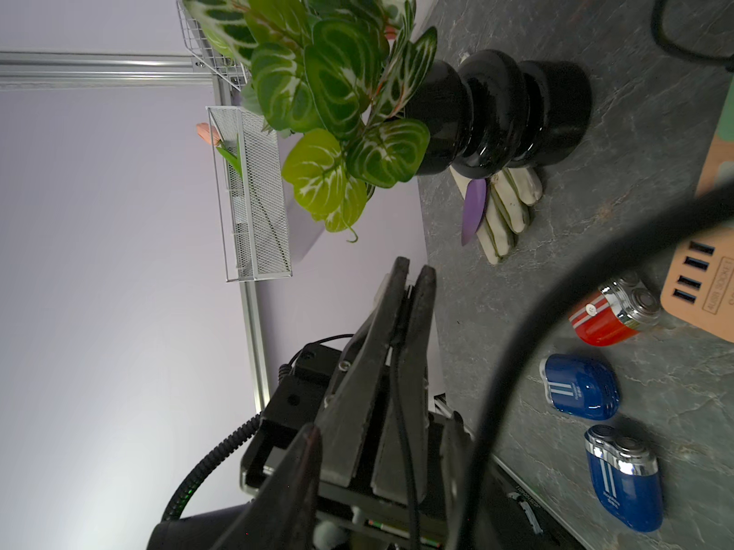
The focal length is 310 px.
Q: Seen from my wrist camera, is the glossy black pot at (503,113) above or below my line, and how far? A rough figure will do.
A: 8 centimeters up
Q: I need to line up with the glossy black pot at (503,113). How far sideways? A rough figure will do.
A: 10 centimeters to the right
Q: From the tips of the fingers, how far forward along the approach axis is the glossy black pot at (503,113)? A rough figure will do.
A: 22 centimeters
